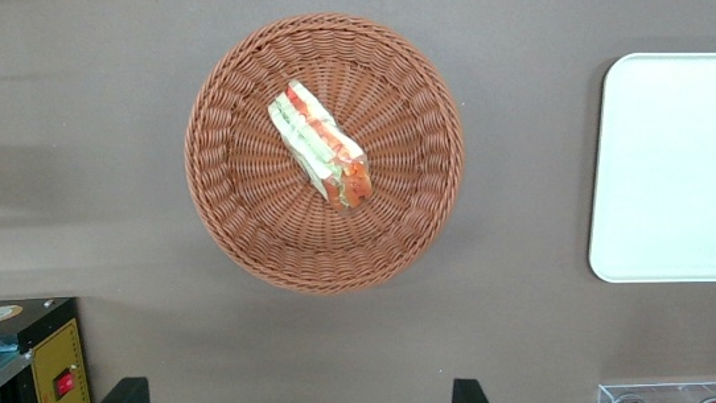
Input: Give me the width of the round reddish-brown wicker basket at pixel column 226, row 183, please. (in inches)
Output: approximately 11.5 in
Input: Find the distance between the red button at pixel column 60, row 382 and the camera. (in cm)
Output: approximately 56.9 cm
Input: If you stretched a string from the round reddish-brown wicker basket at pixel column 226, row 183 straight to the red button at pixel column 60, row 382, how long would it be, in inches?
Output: approximately 11.4 in
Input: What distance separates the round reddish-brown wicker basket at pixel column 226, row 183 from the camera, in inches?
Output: approximately 22.7 in
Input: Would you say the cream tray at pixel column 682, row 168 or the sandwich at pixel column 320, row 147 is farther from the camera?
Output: the cream tray
